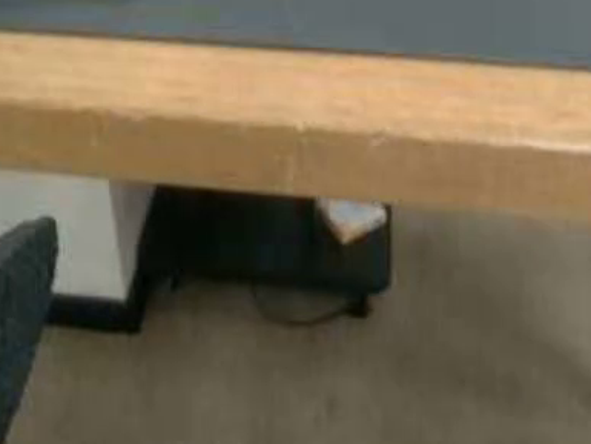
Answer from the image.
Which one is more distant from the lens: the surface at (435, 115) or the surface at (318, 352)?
the surface at (318, 352)
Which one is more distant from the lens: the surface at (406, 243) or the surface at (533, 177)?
the surface at (406, 243)
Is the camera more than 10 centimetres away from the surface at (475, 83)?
yep
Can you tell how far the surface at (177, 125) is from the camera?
23.6 centimetres
